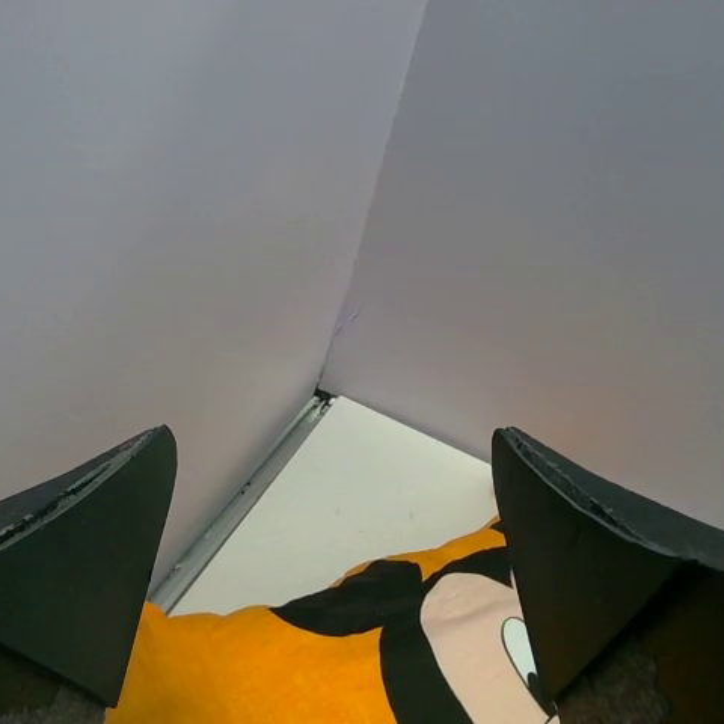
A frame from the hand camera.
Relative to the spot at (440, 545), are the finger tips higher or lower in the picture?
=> higher
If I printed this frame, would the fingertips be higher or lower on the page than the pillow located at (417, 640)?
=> higher
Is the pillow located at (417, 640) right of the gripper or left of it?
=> right
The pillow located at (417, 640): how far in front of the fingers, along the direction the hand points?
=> 44 millimeters
